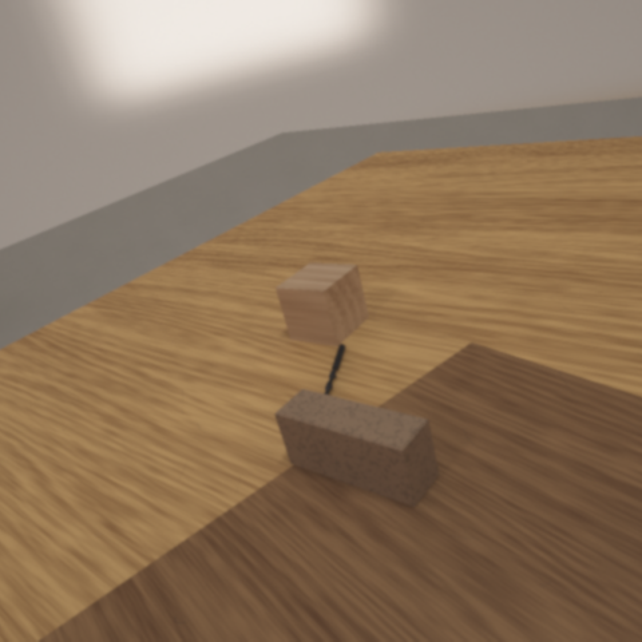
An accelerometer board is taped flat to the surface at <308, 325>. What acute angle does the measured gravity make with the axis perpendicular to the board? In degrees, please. 90 degrees
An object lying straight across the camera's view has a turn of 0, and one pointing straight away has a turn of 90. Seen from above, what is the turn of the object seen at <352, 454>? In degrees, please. 38 degrees
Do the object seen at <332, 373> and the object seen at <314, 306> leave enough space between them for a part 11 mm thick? no
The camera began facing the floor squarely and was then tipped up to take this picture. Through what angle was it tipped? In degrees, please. 64 degrees
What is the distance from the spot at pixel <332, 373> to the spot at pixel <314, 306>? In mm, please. 47 mm
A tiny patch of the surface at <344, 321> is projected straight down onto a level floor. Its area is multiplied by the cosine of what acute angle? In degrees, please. 90 degrees
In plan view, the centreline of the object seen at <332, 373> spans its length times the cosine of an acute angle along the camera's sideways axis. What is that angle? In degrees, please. 78 degrees
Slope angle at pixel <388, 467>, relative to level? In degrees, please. 90 degrees
